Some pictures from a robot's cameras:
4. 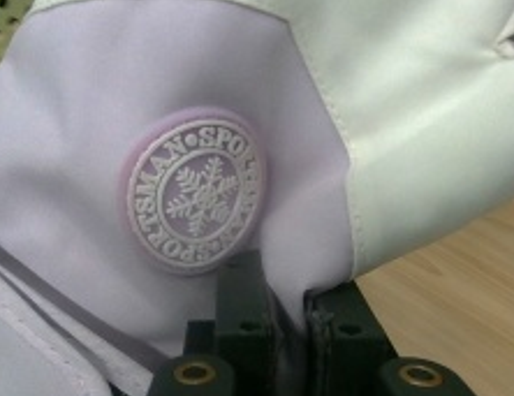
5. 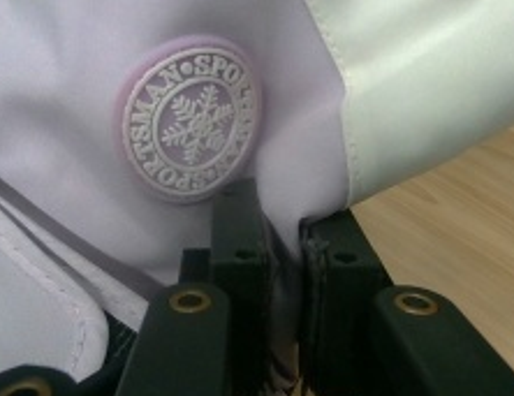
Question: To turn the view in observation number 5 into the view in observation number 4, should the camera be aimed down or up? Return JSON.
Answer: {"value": "up"}

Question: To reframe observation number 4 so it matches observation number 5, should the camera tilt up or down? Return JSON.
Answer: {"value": "down"}

